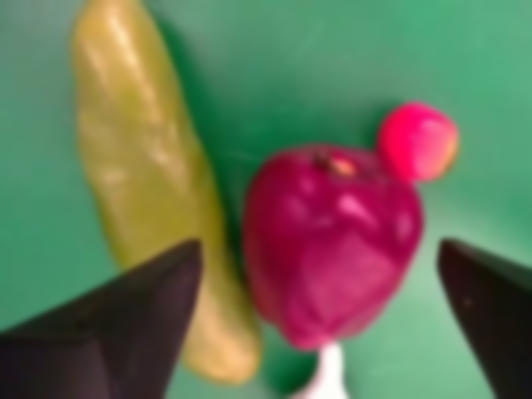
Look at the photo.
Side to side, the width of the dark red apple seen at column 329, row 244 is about 6.0 cm.
